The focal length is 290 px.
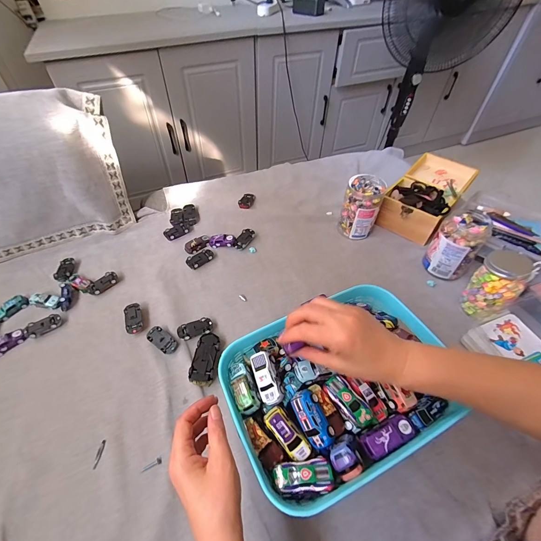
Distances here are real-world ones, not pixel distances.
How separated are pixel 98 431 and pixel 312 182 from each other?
80.0cm

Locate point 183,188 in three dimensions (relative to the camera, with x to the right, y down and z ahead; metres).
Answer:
(-0.265, -0.248, 0.859)

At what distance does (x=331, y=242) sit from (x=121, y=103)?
3.184 feet

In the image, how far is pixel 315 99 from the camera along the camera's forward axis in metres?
1.37

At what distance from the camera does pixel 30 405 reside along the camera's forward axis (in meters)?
0.47

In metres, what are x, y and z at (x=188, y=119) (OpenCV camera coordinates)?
(-0.350, -0.636, 1.212)

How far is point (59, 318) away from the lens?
562mm

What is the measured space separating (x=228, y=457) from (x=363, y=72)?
5.131 ft

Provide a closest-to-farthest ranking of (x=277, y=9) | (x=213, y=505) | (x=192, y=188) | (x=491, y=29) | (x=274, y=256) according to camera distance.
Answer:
1. (x=213, y=505)
2. (x=274, y=256)
3. (x=192, y=188)
4. (x=491, y=29)
5. (x=277, y=9)

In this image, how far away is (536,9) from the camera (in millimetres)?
1433

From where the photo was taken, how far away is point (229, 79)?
118.0cm

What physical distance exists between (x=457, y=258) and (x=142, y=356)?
636 millimetres

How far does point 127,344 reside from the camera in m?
0.53

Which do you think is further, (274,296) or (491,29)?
(491,29)

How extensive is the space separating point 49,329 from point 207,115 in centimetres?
105.4

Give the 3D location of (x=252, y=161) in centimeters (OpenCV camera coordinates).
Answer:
(-9.7, -55.0, 146.7)

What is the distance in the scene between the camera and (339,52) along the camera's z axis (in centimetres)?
126.4

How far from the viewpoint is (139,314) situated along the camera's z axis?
55.8 cm

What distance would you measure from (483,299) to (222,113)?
3.888ft

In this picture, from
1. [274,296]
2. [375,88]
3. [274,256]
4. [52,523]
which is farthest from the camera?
[375,88]

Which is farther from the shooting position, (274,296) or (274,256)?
(274,256)

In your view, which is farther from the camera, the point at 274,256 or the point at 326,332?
the point at 274,256

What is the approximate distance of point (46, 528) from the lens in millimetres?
361
